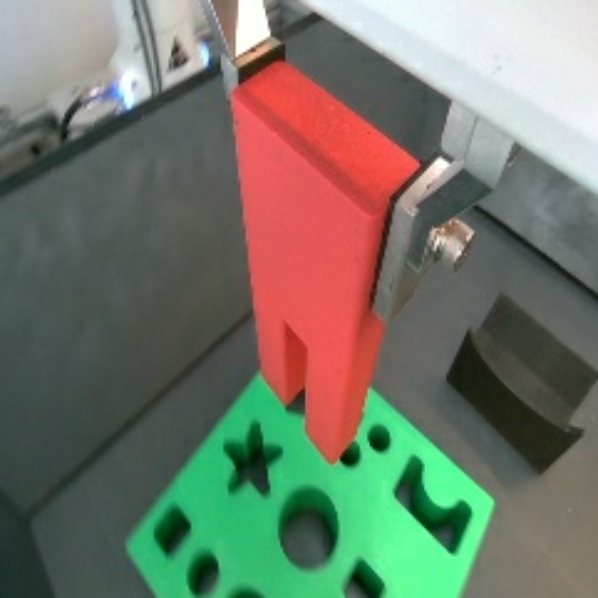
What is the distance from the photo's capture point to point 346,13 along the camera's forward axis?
3.40 inches

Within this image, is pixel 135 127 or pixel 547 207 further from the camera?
pixel 547 207

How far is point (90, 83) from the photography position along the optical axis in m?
0.75

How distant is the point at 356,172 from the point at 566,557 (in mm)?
408

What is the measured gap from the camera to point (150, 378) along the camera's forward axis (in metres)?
0.43

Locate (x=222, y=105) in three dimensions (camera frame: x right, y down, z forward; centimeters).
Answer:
(-9.2, -17.4, 46.6)

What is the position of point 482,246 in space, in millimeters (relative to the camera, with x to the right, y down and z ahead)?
(267, -57, 565)

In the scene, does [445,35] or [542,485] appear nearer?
[445,35]

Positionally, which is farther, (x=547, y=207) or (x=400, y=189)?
(x=547, y=207)

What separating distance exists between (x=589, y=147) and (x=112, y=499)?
1.432 feet

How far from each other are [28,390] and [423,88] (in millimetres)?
631

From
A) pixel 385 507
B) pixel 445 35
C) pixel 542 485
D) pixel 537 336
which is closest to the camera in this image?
pixel 445 35

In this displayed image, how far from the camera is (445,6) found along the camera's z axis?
7.2 cm

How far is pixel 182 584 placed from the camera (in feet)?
1.02

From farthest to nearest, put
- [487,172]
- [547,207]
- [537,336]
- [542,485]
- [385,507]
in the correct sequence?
1. [547,207]
2. [537,336]
3. [542,485]
4. [385,507]
5. [487,172]

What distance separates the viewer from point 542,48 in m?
0.06

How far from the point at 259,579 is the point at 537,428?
28.8cm

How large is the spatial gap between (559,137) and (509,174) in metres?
0.59

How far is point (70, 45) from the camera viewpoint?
772 mm

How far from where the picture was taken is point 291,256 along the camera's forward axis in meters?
0.15

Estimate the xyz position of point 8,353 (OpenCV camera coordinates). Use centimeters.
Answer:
(-27.7, 3.9, 36.4)

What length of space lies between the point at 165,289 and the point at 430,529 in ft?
1.10

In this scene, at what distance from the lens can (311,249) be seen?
14.0 centimetres
